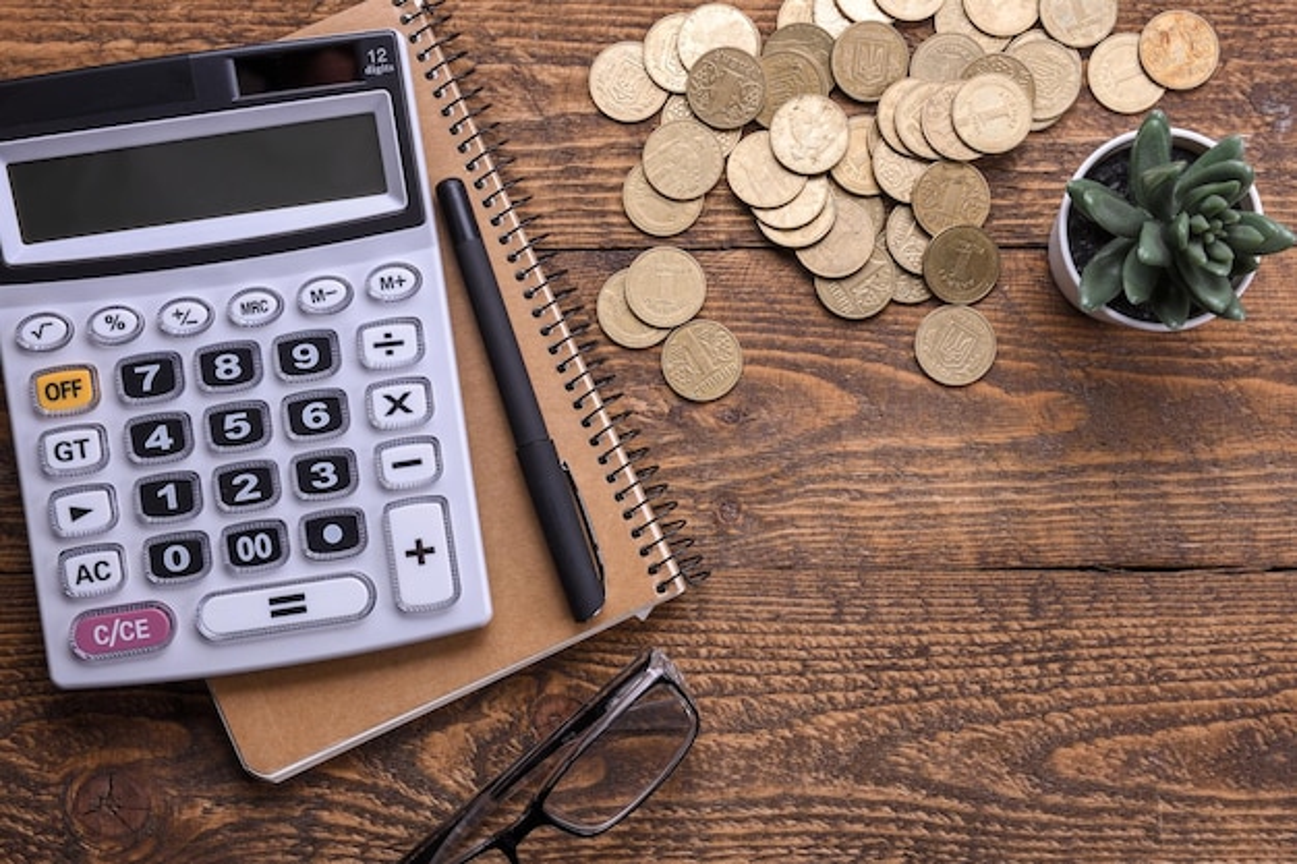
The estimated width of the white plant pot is 6.3 centimeters.
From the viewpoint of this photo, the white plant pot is 61.1 centimeters away.
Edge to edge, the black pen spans 0.9 centimeters.
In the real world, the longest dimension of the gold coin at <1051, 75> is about 2.4 centimeters.
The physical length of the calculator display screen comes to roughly 10.6 centimeters.
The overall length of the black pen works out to 13.5 centimeters.
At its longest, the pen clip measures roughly 3.8 centimeters.
